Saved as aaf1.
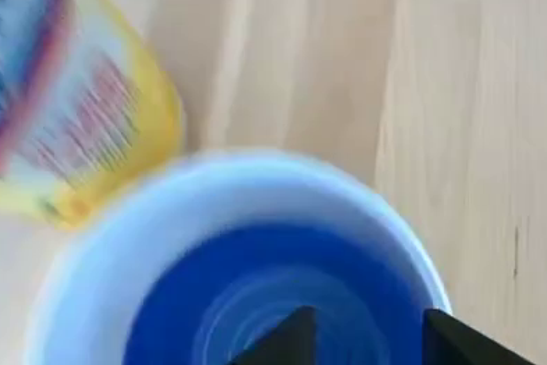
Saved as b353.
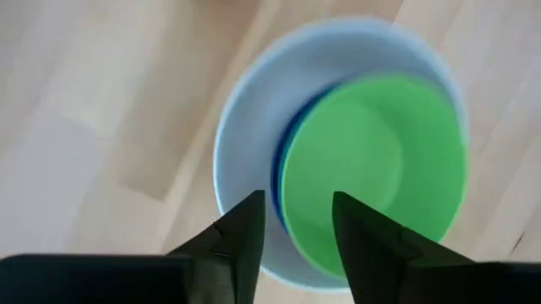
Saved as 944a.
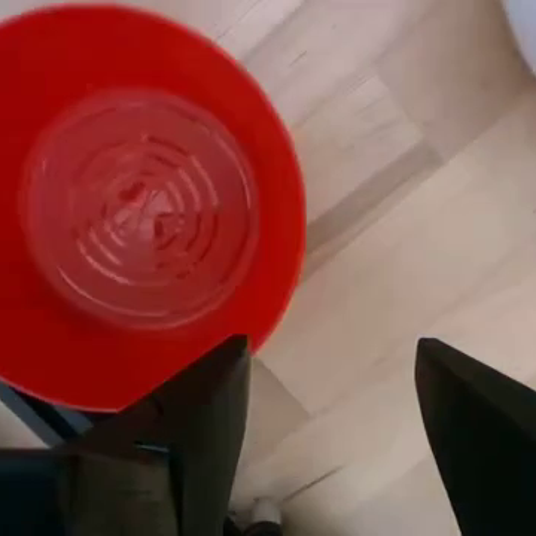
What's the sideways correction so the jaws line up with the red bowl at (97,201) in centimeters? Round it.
Left: 8 cm.
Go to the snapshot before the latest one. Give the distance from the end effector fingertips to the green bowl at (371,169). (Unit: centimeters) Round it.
10 cm.
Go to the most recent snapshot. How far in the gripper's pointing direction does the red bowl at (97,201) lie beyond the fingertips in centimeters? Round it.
8 cm.
